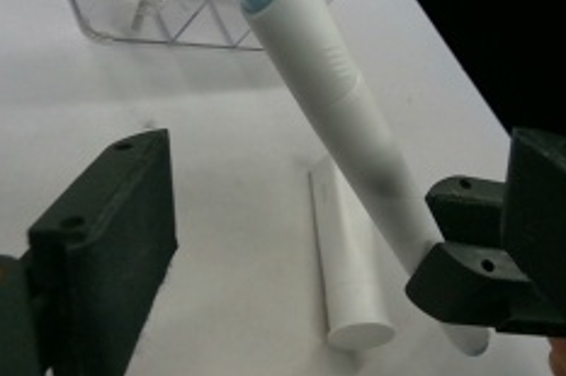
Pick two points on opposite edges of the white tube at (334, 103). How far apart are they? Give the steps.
Physical size ≈ 1.2 cm
Edges: (307, 117), (365, 88)
Size in the image = √((365 - 307)² + (117 - 88)²) = 65 px
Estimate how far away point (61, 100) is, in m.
0.20
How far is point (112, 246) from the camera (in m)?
0.07
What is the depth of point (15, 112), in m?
0.18
